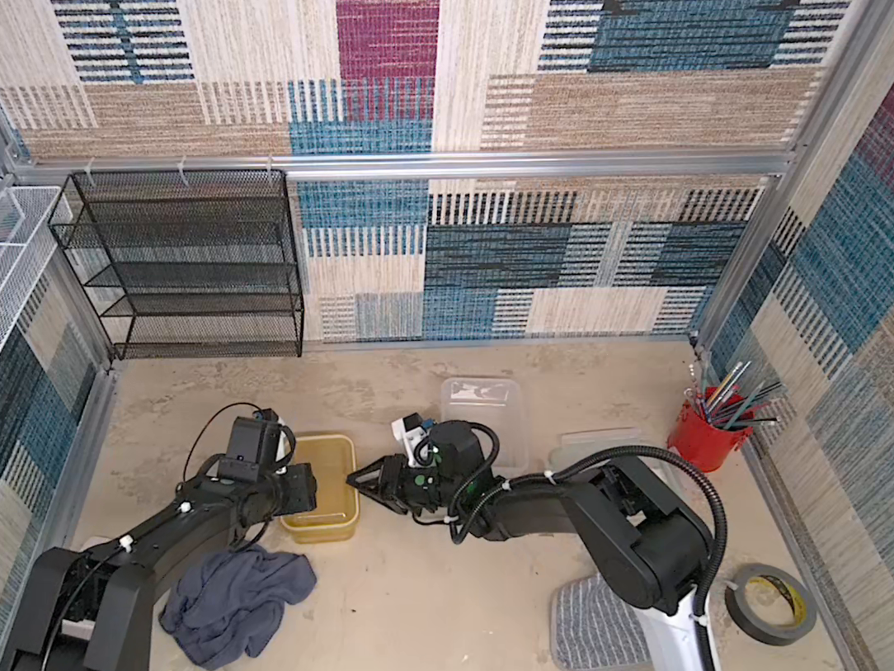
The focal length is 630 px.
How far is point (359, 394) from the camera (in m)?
1.160
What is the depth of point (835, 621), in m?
0.929
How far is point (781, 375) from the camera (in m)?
1.038
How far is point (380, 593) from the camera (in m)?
0.921
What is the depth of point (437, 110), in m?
0.909
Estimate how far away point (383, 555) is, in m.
0.951
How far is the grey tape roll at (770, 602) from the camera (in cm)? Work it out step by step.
Edge pixels: (770, 562), (770, 642)
Real size ≈ 11.4 cm
Size in the image = 642 - 562 = 80 px
Depth = focal length · real size / size in the image = 630 · 11.4 / 80 = 89.8 cm
